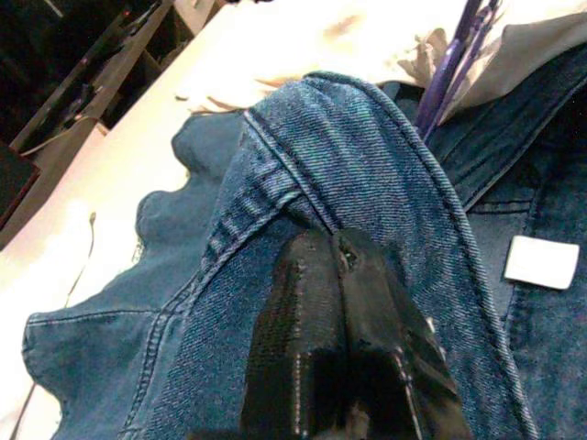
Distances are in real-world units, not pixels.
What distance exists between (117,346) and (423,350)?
0.735 feet

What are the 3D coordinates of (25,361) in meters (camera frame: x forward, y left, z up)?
(0.256, 0.189, -0.096)

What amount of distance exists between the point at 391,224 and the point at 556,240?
109 mm

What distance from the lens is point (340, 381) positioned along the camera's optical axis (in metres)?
0.06

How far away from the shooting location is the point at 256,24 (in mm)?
543

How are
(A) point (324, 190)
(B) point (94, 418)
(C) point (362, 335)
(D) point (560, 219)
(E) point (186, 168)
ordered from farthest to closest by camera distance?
1. (E) point (186, 168)
2. (B) point (94, 418)
3. (D) point (560, 219)
4. (A) point (324, 190)
5. (C) point (362, 335)

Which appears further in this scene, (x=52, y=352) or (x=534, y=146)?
(x=52, y=352)

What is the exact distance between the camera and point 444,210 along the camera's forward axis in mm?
99

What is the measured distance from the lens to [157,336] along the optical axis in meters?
0.22

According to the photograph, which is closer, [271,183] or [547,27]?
[271,183]

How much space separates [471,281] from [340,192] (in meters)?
0.04

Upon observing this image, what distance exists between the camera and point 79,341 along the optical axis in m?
0.24

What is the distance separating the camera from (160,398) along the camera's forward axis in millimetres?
104

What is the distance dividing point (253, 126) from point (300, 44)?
0.33 meters

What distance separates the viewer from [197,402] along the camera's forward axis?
0.10m

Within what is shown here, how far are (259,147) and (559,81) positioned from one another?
0.527 feet

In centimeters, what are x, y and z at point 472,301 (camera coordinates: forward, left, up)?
(9.4, -4.4, -2.0)

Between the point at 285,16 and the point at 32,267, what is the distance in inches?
17.40

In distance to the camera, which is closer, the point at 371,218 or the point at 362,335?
the point at 362,335

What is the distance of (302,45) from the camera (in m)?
0.40

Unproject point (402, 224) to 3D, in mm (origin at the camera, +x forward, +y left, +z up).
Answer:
(104, -28, -1)

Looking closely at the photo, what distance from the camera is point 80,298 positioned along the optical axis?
36.4cm

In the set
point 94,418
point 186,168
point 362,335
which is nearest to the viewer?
point 362,335
